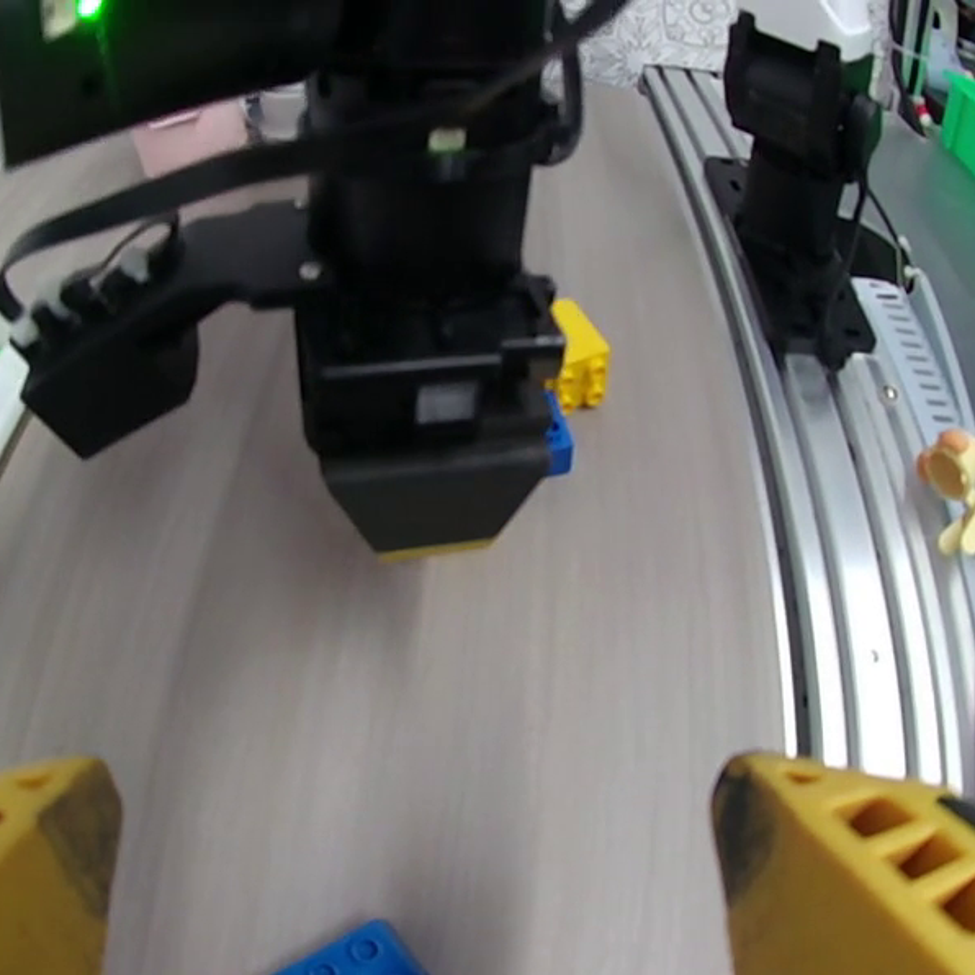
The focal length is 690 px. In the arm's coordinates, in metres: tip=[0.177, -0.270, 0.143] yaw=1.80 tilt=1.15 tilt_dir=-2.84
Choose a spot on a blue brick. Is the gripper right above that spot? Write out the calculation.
Blue brick: at (345, 964)
Going straight down, the gripper lands at: (466, 874)
Offset right in the image ≈ -0.036 m
Offset up in the image ≈ -0.032 m
Image right, in the arm's axes = (cos(yaw), sin(yaw)) = (cos(1.80), sin(1.80)) = (-0.227, 0.974)
Image up, in the arm's axes = (-sin(yaw), cos(yaw)) = (-0.974, -0.227)
Move = offset right * image right + offset up * image up = -0.036 * (-0.227, 0.974) + (-0.032) * (-0.974, -0.227) = (0.039, -0.028) m
New position = tip + move = (0.177, -0.270) + (0.039, -0.028) = (0.216, -0.298) m
Distance to move = sqrt(0.039^2 + (-0.028)^2) = 0.048 m
Lined up (within 0.02 m)? 0.048 >= 0.02, so no
